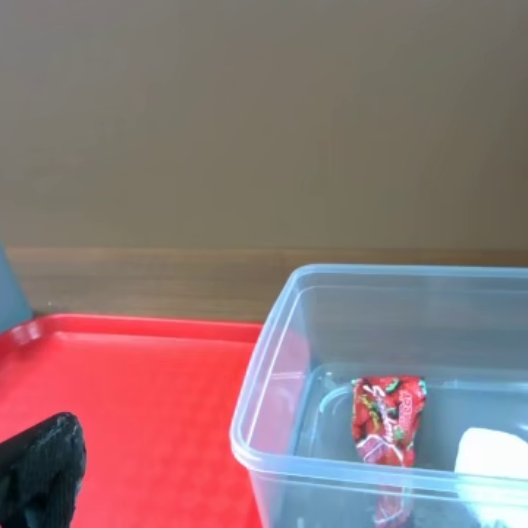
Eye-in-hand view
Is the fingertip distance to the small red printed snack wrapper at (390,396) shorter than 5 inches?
no
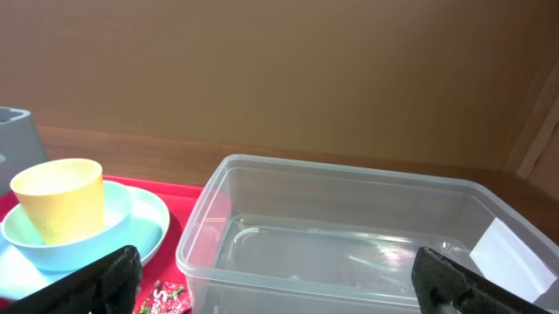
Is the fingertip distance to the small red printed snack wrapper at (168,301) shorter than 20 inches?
yes
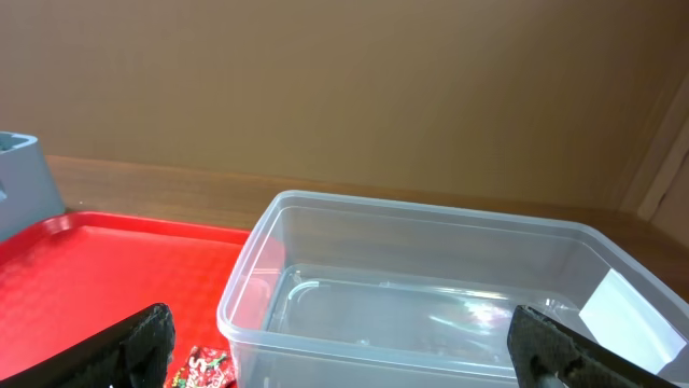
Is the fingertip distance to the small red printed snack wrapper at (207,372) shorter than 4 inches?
no
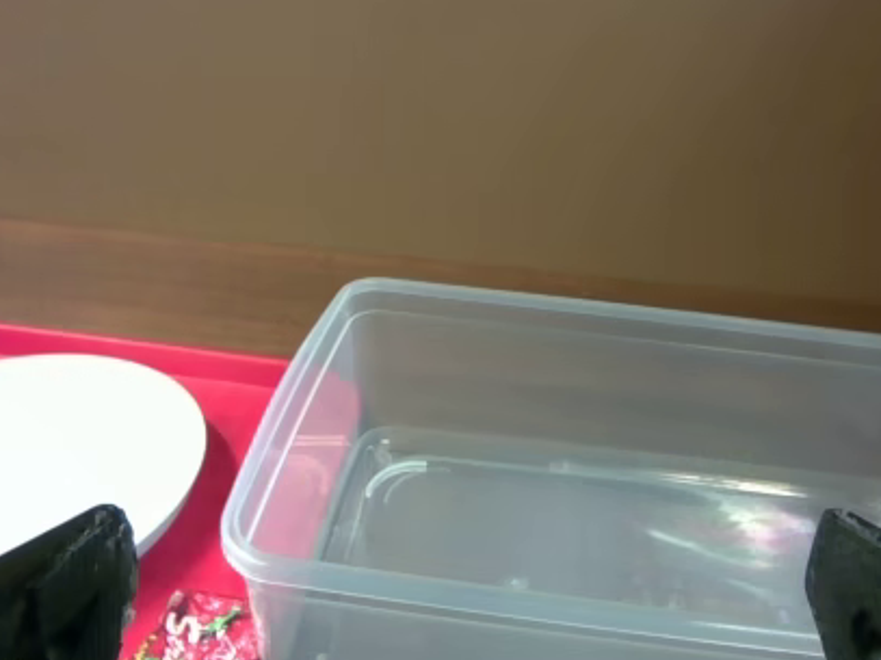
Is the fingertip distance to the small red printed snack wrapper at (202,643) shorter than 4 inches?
no
